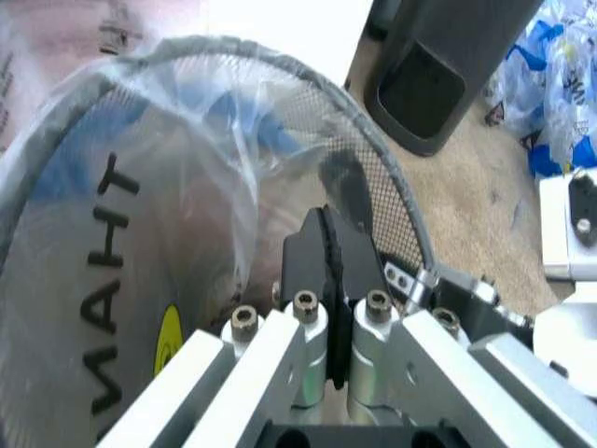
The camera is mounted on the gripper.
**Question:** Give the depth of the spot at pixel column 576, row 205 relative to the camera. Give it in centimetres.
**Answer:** 13.7

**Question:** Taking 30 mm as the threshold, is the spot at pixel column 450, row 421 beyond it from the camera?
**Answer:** yes

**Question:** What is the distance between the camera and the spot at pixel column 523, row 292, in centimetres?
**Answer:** 62.5

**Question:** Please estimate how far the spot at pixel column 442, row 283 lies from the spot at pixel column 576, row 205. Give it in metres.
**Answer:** 0.070

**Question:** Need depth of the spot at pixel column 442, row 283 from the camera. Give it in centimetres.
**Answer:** 18.6

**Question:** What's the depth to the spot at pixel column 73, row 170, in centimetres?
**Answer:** 13.2

